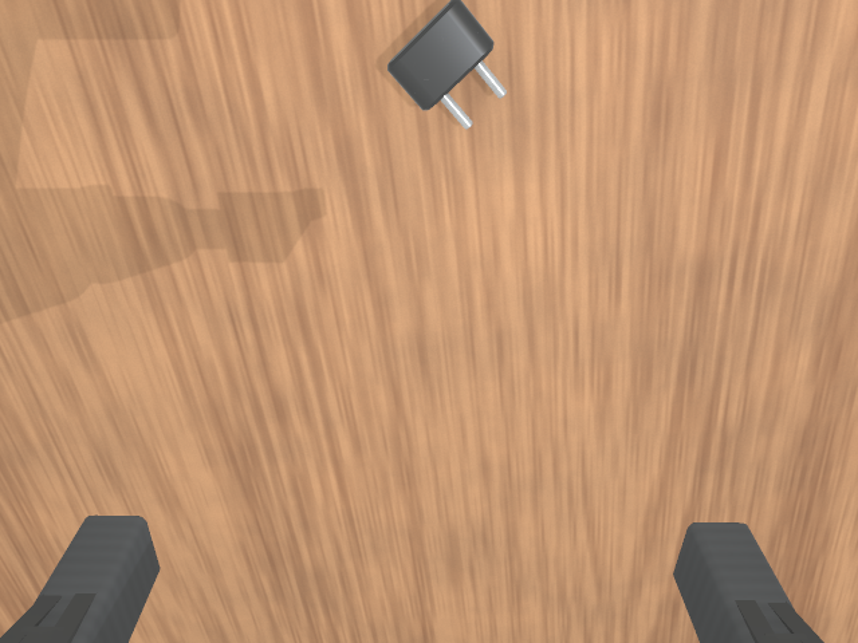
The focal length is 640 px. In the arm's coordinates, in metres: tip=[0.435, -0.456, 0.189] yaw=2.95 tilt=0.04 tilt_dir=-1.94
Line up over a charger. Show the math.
Charger: at (444, 59)
Spot straight below the gripper: (419, 161)
Error right in the picture ~ 0.009 m
Error up in the picture ~ 0.046 m
Picture right, in the arm's axes = (cos(yaw), sin(yaw)) = (cos(2.95), sin(2.95)) = (-0.982, 0.190)
Picture up, in the arm's axes = (-sin(yaw), cos(yaw)) = (-0.190, -0.982)
Move = error right * picture right + error up * picture up = 0.009 * (-0.982, 0.190) + 0.046 * (-0.190, -0.982) = (-0.018, -0.043) m
Goal = tip + move = (0.435, -0.456) + (-0.018, -0.043) = (0.417, -0.499) m
Length of the move = sqrt((-0.018)**2 + (-0.043)**2) = 0.047 m
Already lined up (within 0.02 m)? 0.047 >= 0.02, so no
